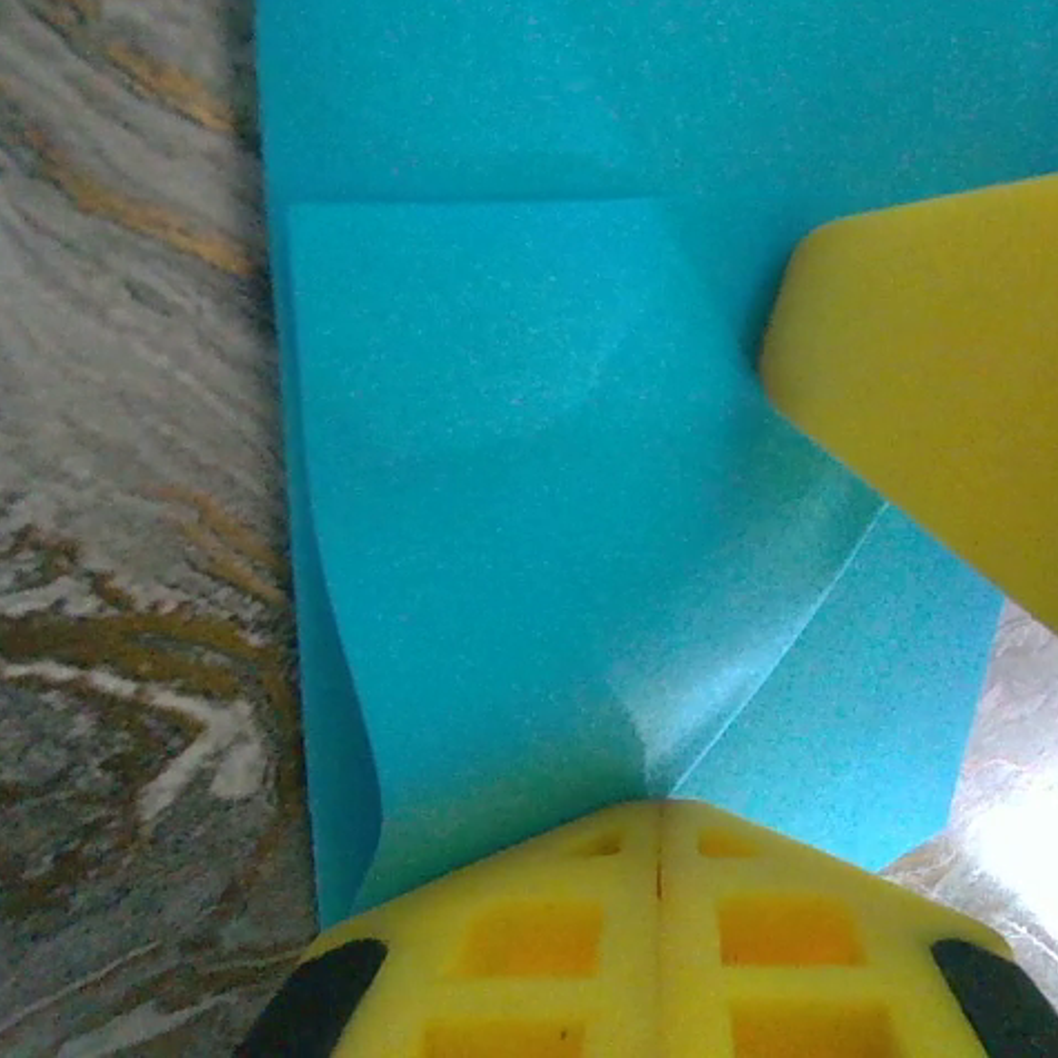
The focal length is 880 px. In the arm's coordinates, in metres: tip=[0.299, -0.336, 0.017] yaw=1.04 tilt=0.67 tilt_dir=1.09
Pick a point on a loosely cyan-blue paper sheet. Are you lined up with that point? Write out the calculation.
Loosely cyan-blue paper sheet: at (589, 584)
Where the gripper would land if lowered straight down: (645, 845)
Error right in the image ≈ -0.006 m
Error up in the image ≈ 0.035 m
Image right, in the arm's axes = (cos(yaw), sin(yaw)) = (cos(1.04), sin(1.04)) = (0.506, 0.862)
Image up, in the arm's axes = (-sin(yaw), cos(yaw)) = (-0.862, 0.506)
Move = error right * image right + error up * image up = -0.006 * (0.506, 0.862) + 0.035 * (-0.862, 0.506) = (-0.033, 0.013) m
New position = tip + move = (0.299, -0.336) + (-0.033, 0.013) = (0.266, -0.323) m
Length of the move = sqrt((-0.033)^2 + 0.013^2) = 0.035 m
Lined up (within 0.02 m)? 0.035 >= 0.02, so no
